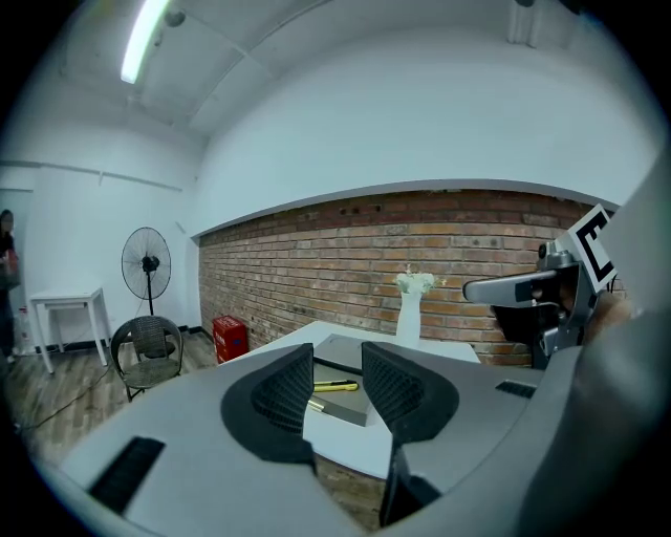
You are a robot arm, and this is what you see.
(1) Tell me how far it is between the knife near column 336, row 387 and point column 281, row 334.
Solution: 79.2 cm
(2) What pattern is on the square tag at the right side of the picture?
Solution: A black-and-white marker pattern
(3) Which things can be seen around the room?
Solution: There are white tables, a standing fan, a chair, a red box, a vase of flowers, a yellow tool and part of a person at the left edge.
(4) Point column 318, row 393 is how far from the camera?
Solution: 33.7 cm
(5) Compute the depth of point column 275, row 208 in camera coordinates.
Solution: 90.5 cm
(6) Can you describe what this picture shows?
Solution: A wide-angle view past two black gripper fingers shows a white table with a yellow tool and a vase on it, in a white room with a section of exposed brick.
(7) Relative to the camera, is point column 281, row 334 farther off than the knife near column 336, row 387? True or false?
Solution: True
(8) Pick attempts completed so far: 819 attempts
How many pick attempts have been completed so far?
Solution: So far, 819 attempts have been completed.
